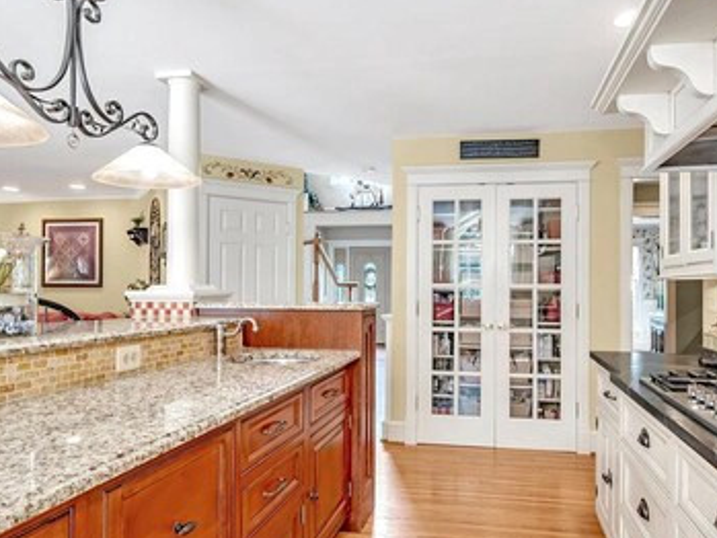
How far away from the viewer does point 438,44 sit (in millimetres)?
2634

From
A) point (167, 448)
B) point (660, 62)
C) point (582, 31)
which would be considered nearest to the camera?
point (167, 448)

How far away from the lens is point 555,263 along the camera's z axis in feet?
12.6

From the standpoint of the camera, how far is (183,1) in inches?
93.2

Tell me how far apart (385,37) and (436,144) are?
1.59m

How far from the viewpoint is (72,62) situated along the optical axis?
1.98 m

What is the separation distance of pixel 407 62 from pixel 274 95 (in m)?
0.98

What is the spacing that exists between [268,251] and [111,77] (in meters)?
2.25

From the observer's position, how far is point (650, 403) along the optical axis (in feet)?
4.83

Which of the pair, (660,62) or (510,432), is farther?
(510,432)

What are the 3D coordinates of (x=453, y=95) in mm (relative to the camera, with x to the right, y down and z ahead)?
(626, -1099, 3309)

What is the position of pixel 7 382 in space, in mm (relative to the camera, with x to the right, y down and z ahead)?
(-938, 314, 1543)

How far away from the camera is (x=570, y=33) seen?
7.98 ft

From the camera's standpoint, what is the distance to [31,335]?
1.81 meters

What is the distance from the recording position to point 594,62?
8.86ft

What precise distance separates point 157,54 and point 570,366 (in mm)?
3334

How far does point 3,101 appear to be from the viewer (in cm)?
157

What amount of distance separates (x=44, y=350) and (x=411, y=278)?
2821 millimetres

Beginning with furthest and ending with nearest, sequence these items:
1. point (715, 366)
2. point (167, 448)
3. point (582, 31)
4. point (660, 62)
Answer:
point (582, 31) > point (715, 366) > point (660, 62) > point (167, 448)

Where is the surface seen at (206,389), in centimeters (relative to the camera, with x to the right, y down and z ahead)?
(-46, 38, 171)

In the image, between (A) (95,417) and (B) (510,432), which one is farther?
(B) (510,432)

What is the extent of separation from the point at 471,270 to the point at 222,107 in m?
2.12

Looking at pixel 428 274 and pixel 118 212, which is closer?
pixel 428 274
